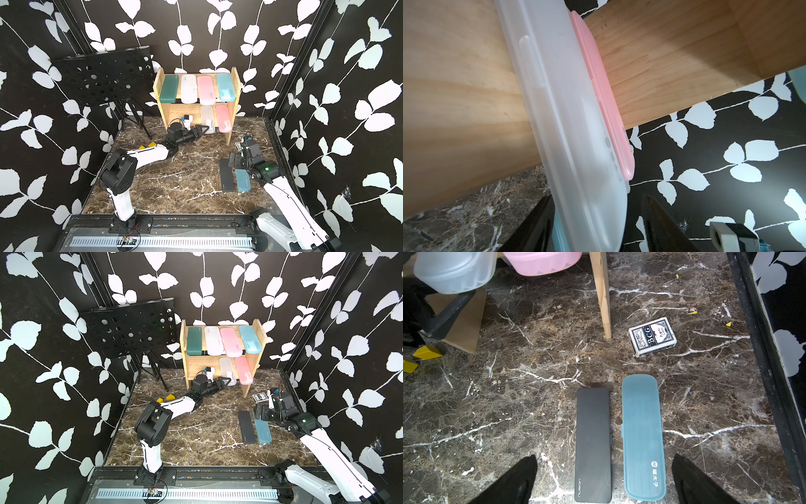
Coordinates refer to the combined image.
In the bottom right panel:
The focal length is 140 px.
Input: Pick the farther one: the black case at (x=592, y=444) or the playing-card box at (x=653, y=337).
Output: The playing-card box
Input: Would the playing-card box at (x=653, y=337) go between two walls 20 cm apart? Answer yes or no.
Output: Yes
Input: What's the distance from my viewpoint to the teal case at (x=641, y=437)?
Output: 27 cm
Input: How far apart are the teal case at (x=641, y=437) and the black case at (x=592, y=444) in real space, point to point?
Output: 10 cm
